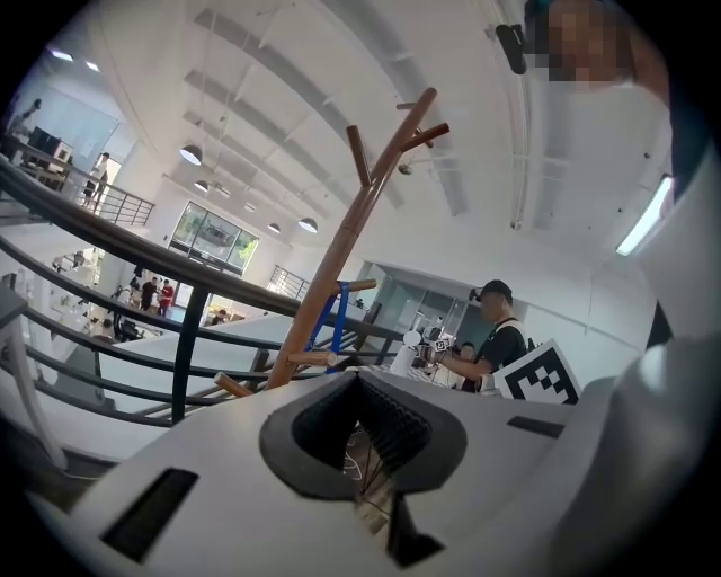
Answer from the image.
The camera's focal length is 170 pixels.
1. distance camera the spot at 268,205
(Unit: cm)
514.1 centimeters
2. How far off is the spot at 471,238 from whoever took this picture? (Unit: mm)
2924 millimeters
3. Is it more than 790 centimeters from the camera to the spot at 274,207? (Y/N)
N
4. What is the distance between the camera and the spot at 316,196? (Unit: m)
4.497 meters
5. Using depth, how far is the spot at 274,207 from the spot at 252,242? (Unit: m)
1.447 meters
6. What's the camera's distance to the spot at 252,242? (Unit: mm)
5375 millimeters
